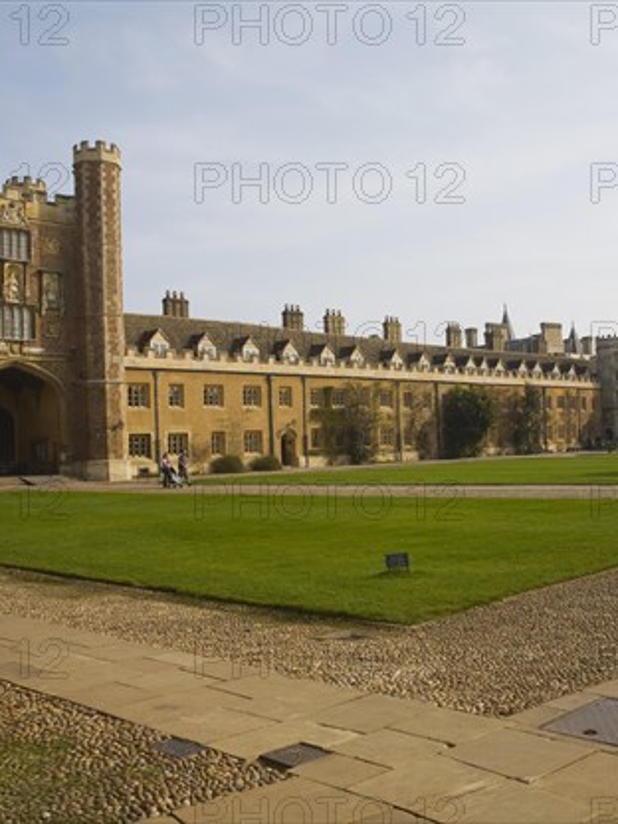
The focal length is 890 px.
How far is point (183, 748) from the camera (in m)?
5.301
